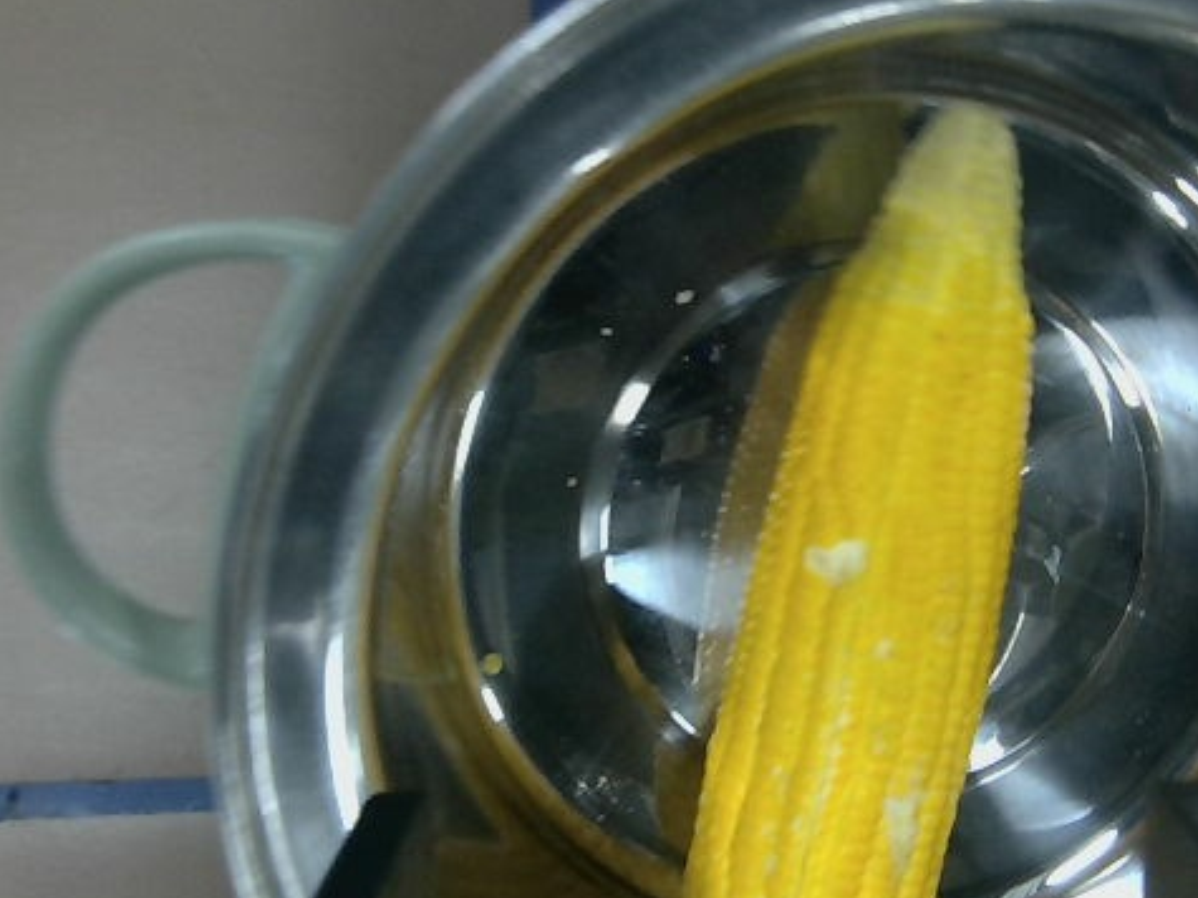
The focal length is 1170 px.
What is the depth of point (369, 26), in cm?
29.9
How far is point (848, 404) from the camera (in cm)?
22.2
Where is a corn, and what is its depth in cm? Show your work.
Location: (836, 768)
Opposite edges: (762, 528), (1003, 585)
Apparent size = sqrt((1003 - 762)^2 + (585 - 528)^2) = 248 px
Physical size: about 4.9 cm
Depth = focal length * physical size / apparent size = 1170 * 4.9 / 248 = 23.1 cm
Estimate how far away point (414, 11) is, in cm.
29.9
